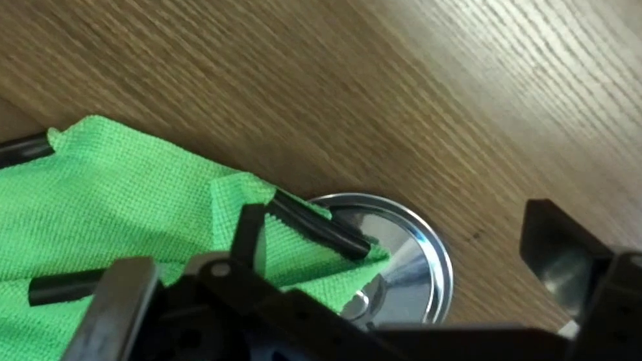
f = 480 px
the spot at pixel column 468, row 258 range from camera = 21.9 centimeters.
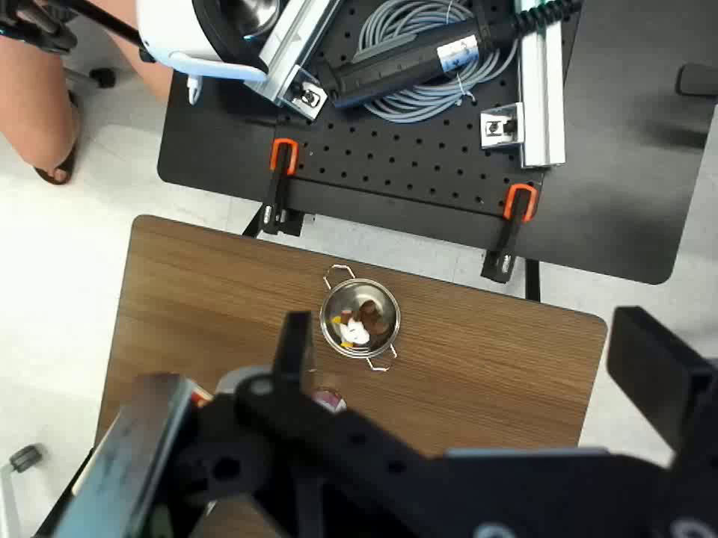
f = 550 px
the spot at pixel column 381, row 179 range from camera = 64.2 centimeters.
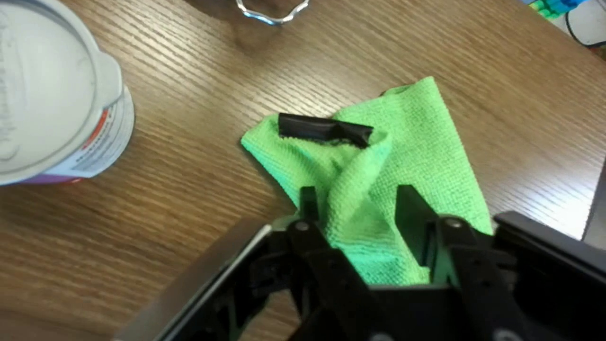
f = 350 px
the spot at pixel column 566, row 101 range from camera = 24.5 centimeters.
